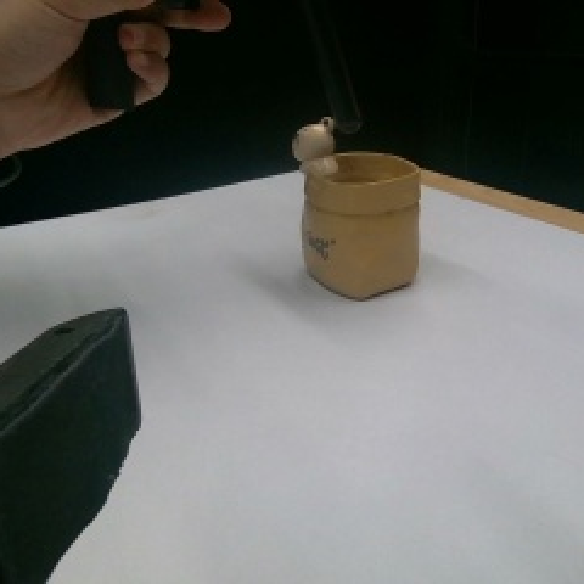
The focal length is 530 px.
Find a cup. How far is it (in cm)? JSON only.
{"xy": [361, 210], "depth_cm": 31.4}
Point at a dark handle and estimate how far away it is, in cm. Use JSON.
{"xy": [108, 71], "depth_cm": 28.6}
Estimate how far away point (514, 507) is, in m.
0.194
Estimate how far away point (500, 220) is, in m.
0.469
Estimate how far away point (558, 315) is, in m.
0.320
